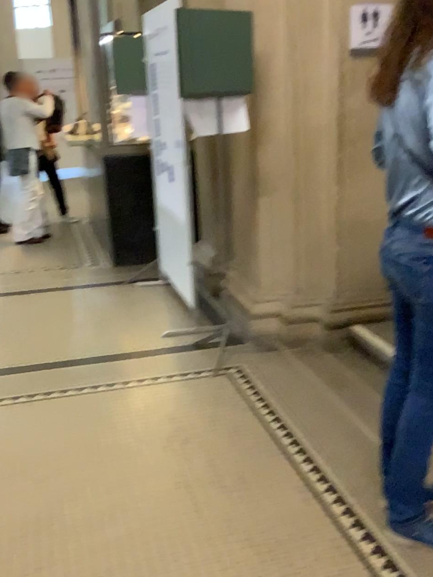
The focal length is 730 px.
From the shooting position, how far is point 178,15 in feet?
12.1

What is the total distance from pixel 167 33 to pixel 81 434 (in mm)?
1983

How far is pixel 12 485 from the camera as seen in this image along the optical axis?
2.87 m

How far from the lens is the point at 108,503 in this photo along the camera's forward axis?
272cm

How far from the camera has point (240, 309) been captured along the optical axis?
448cm

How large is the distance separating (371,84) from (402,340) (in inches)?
31.1

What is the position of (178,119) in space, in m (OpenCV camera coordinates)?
(-0.21, -0.91, 4.03)

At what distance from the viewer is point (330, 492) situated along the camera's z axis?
8.95ft

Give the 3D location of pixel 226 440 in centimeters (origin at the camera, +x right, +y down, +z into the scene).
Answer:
(4, 67, 318)

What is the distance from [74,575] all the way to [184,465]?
0.78 m

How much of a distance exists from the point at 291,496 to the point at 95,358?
1832 mm

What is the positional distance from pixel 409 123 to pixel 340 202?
1.93 m

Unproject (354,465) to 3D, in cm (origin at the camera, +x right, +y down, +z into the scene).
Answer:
(56, 71, 289)

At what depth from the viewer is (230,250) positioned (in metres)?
4.75

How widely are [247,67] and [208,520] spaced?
241cm

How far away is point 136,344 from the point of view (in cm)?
439

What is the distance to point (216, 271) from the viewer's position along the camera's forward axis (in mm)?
4724

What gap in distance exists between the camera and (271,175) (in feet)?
13.9
